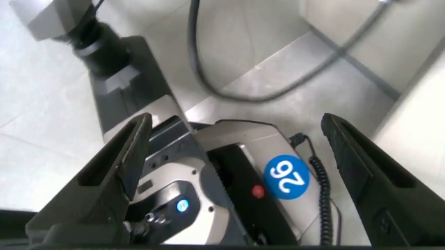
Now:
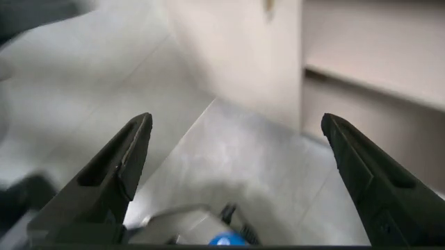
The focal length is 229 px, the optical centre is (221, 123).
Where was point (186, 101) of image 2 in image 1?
[279, 23]
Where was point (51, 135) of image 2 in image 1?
[151, 9]
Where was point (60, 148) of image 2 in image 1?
[154, 27]
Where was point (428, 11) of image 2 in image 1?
out of view
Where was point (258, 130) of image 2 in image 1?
[345, 79]
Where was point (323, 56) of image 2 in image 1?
out of view
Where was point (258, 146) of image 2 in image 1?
[339, 96]
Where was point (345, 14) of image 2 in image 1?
out of view
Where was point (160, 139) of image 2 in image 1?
[239, 56]
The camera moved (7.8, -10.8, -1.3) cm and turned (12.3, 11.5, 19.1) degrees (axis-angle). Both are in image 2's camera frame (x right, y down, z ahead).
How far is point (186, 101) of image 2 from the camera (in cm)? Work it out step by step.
In image 1: (279, 23)
Lens distortion: small
Corrected for the turn = (279, 23) rotated by (-12.3, -11.5, -19.1) degrees = (205, 73)
Shift in y = 73 − 101 = -28 px
Pixels from centre = 73 − 123 = -50 px
Depth = (focal length × move down − pixels from centre × move ahead) ÷ shift = (229 × (-10.8) − (-50) × (-1.3)) ÷ (-28) = (-2473.2 − 65) ÷ (-28) = -2538.2 ÷ (-28) = 90.6 cm
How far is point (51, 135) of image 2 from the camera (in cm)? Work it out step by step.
In image 1: (151, 9)
Lens distortion: small
Corrected for the turn = (151, 9) rotated by (-12.3, -11.5, -19.1) degrees = (77, 93)
Shift in y = 93 − 135 = -42 px
Pixels from centre = 93 − 123 = -30 px
Depth = (focal length × move down − pixels from centre × move ahead) ÷ shift = (229 × (-10.8) − (-30) × (-1.3)) ÷ (-42) = (-2473.2 − 39) ÷ (-42) = -2512.2 ÷ (-42) = 59.8 cm
